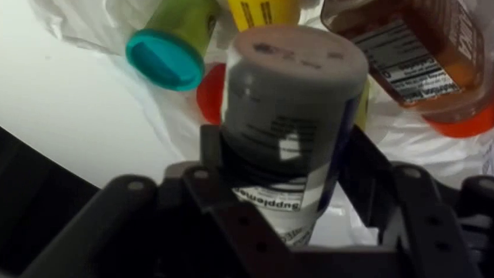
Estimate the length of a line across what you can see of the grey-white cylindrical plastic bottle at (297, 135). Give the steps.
True size: about 4.1 cm
Edge pixels: (222, 112), (341, 149)
Apparent size = sqrt((341 - 222)^2 + (149 - 112)^2) = 125 px
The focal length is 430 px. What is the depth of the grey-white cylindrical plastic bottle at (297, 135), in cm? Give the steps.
Distance = focal length * true size / apparent size = 430 * 4.1 / 125 = 14.1 cm
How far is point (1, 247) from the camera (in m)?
1.31
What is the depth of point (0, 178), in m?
1.33
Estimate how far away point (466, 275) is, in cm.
7.7
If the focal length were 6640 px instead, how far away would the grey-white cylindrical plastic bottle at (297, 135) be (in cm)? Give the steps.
Distance = focal length * true size / apparent size = 6640 * 4.1 / 125 = 217.8 cm
